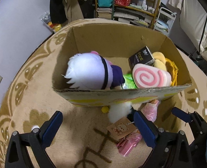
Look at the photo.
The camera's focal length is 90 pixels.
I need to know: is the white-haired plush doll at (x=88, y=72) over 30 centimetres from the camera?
no
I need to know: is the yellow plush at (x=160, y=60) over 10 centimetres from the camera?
yes
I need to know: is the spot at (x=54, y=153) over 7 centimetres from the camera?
yes
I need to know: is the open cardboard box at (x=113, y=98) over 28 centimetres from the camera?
no
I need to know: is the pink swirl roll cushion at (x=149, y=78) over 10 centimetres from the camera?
yes
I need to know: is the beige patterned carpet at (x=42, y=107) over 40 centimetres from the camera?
no
